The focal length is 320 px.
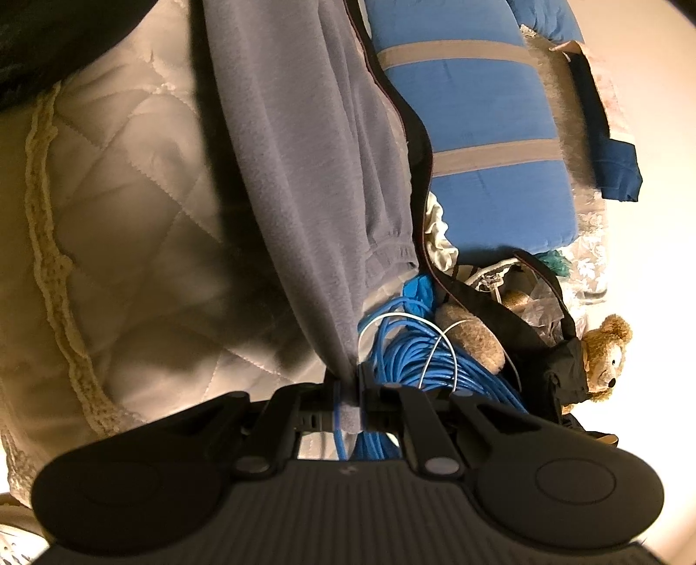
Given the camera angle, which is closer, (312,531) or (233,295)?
(312,531)

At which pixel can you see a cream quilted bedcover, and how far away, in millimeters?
(131, 217), 103 millimeters

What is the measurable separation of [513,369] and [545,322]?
0.11 metres

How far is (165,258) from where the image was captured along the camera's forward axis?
11.7 cm

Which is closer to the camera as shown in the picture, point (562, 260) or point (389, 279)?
point (389, 279)

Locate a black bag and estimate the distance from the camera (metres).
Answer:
(561, 313), 0.461 metres

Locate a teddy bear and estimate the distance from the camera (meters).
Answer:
(604,352), 0.636 meters

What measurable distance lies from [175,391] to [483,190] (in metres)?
0.53

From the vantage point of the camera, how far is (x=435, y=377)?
0.39m

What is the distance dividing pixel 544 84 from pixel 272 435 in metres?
0.81

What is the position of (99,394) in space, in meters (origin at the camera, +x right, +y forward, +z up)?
(-0.093, 0.091, -0.038)

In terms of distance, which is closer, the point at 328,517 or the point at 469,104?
the point at 328,517

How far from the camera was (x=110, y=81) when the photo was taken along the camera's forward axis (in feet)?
0.28

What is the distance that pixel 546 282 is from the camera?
47.2 cm

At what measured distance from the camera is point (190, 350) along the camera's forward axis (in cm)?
12.7

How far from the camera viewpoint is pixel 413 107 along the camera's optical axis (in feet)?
1.54

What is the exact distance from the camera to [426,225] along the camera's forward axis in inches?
18.44

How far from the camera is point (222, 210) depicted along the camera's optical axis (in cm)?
14.1

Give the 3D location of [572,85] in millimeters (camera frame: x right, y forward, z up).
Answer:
(520, 480, 480)

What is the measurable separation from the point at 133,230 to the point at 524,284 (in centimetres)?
55.9

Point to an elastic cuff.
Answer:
[392,252]
